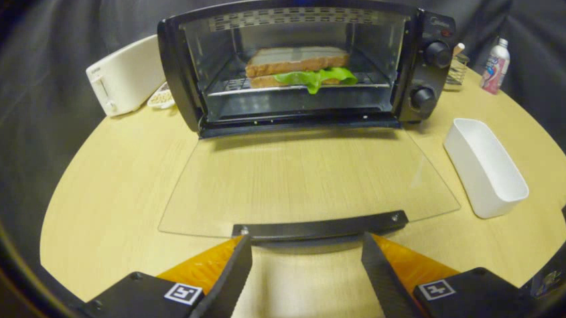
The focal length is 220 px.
The photo places the dark handle at (321, 227) at a depth of 6.4 inches.
Of the surface at (376, 53) and the toaster oven at (304, 63), the one nearer the lens is the toaster oven at (304, 63).
Comparing how far the surface at (431, 274) and the surface at (268, 313) are from the camera, the nearer is the surface at (431, 274).
The z-distance from the camera to the surface at (159, 163) is 11.1 inches.
A straight line from the surface at (268, 313) to the dark handle at (321, 227) would be 4.0 inches long.
The range from the camera to the surface at (477, 219) is 6.5 inches.
A straight line from the surface at (431, 281) to the toaster oven at (304, 63) would be 9.5 inches long.
